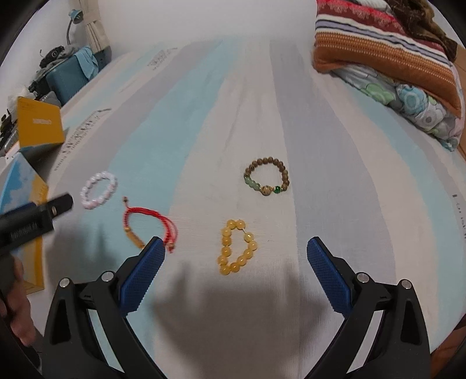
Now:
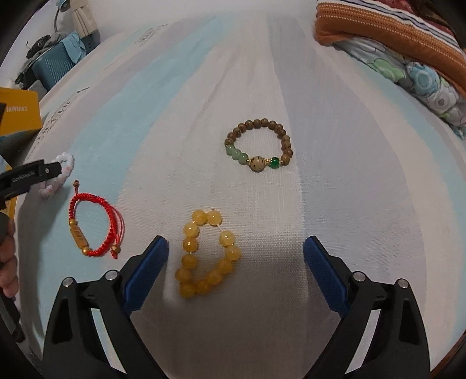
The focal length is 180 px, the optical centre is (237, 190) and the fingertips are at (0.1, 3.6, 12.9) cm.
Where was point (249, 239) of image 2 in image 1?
[263, 237]
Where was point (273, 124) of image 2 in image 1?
[276, 161]
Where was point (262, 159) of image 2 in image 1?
[269, 187]
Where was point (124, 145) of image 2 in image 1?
[165, 171]
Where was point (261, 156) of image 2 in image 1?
[268, 185]
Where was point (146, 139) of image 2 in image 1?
[183, 168]
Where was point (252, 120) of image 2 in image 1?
[261, 158]
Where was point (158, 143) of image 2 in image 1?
[194, 172]
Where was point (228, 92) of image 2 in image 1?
[242, 131]
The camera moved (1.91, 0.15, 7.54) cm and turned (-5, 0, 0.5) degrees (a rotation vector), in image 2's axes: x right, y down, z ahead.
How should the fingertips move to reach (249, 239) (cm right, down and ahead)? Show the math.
Same point in image 1: (263, 237)
Lens distortion: too large to triangulate
Estimated depth ≈ 11.5 cm
Right of the camera = (x − centre x) × depth ÷ focal length = (249 − 237) × 11.5 ÷ 180 = 0.8 cm
Down from the camera = (y − centre y) × depth ÷ focal length = (239 − 190) × 11.5 ÷ 180 = 3.1 cm
From the fingertips = (right, down, depth) − fingertips = (0.8, 3.1, 11.5) − (0.1, 3.6, 12.9) = (0.7, -0.5, -1.4) cm
Between the fingers? yes
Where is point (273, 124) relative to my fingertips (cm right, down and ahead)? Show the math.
Same point in image 1: (276, 161)
Lens distortion: too large to triangulate
Estimated depth ≈ 16.3 cm
Right of the camera ≈ 3.4 cm
Down from the camera ≈ -6.3 cm
From the fingertips = (right, down, depth) − fingertips = (3.4, -6.3, 16.3) − (0.1, 3.6, 12.9) = (3.3, -9.9, 3.4) cm
Between the fingers? no
